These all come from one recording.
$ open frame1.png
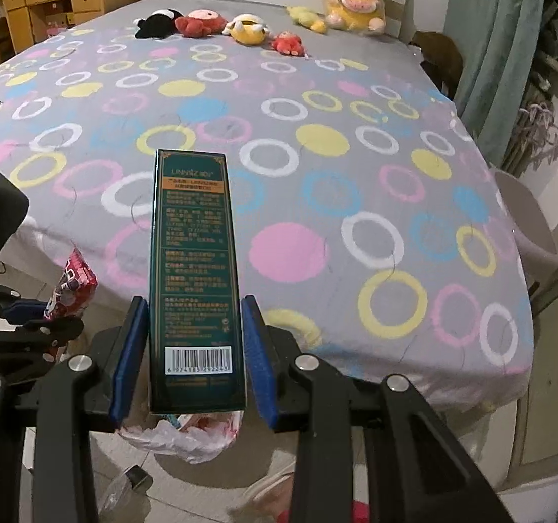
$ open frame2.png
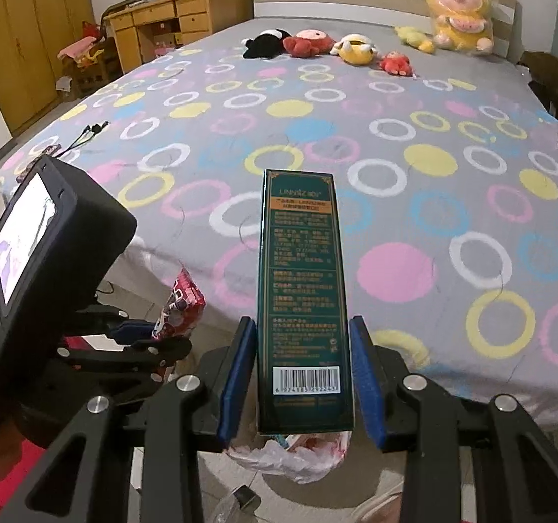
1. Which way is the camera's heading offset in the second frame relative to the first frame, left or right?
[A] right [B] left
[B] left
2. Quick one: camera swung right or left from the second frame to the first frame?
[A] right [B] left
[A] right
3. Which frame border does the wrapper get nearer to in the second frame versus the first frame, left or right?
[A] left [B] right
[B] right
